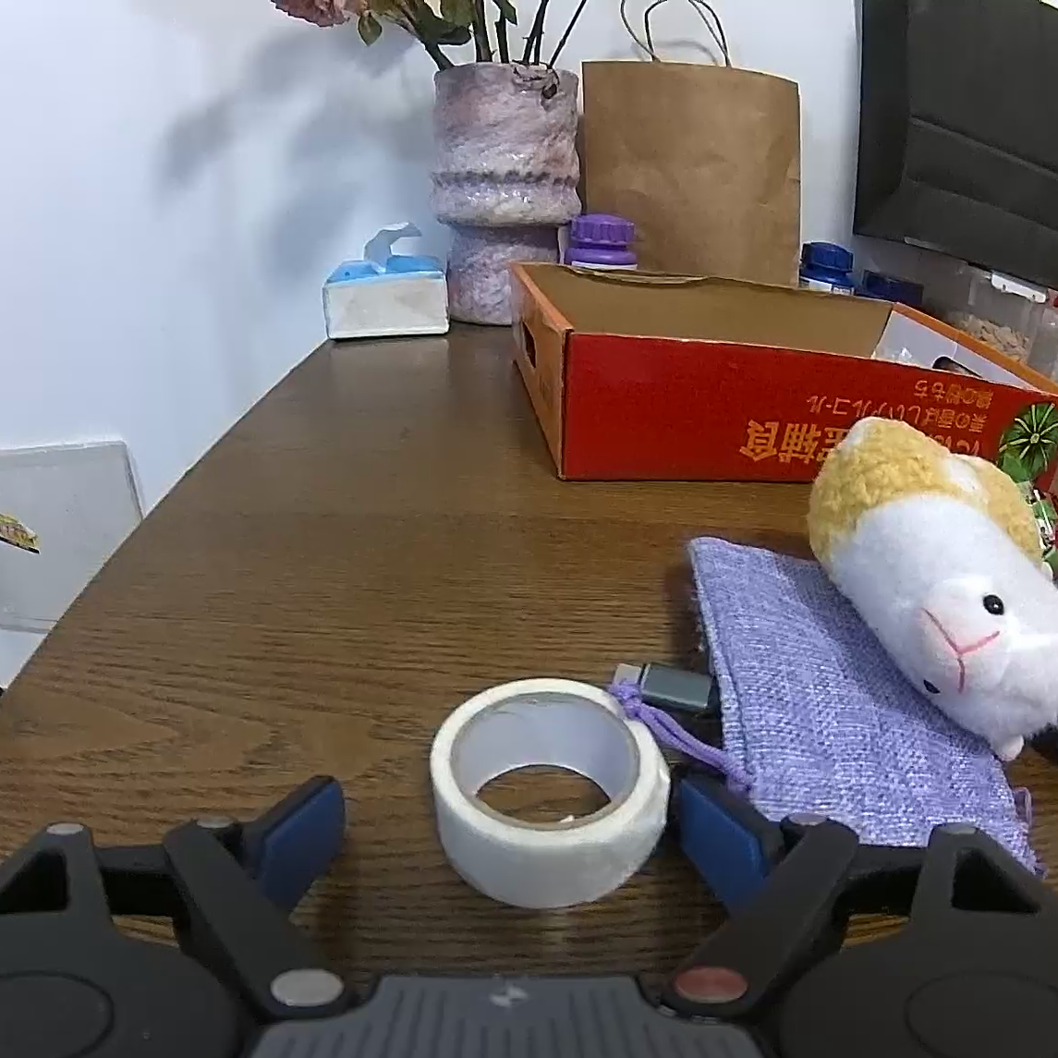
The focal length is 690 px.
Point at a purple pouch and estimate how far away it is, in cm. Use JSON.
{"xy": [826, 723], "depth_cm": 15.4}
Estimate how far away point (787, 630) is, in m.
0.18
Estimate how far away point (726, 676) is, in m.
0.17
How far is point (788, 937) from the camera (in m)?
0.07
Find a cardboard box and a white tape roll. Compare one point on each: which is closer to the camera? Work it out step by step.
Cardboard box: at (651, 377), depth ≈ 28.2 cm
White tape roll: at (528, 723), depth ≈ 16.7 cm
Depths: 16.7 < 28.2
Closer to the camera: white tape roll
